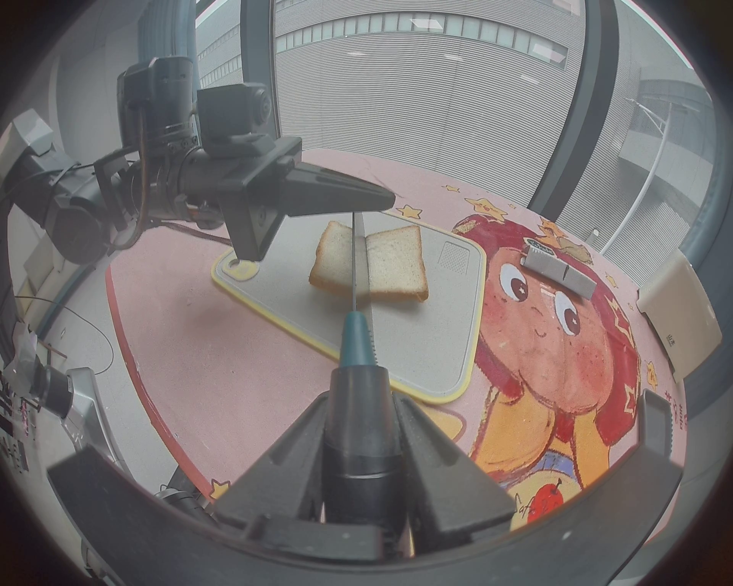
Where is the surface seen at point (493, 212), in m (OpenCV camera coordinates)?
(0.225, -0.143, 0.301)

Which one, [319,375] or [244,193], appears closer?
[244,193]

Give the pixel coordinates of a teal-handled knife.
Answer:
(356, 348)

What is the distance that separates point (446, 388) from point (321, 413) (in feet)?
0.289

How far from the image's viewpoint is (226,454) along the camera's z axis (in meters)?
0.084

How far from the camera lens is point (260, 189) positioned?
86mm

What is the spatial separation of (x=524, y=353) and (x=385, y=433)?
0.501 feet

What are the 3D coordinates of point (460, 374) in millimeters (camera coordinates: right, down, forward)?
(66, 58, 126)

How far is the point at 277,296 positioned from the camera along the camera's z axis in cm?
15.9

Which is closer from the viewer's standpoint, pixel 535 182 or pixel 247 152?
pixel 247 152

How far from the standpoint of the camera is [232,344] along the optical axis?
0.431 ft

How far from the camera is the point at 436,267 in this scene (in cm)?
19.2

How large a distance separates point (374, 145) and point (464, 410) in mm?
1067

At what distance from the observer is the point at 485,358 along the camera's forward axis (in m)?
0.137

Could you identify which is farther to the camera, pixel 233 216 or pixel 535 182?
pixel 535 182

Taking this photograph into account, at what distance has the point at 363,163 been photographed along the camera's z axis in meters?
0.395

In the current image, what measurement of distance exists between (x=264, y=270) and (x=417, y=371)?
0.524 feet

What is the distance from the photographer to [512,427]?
0.339 feet
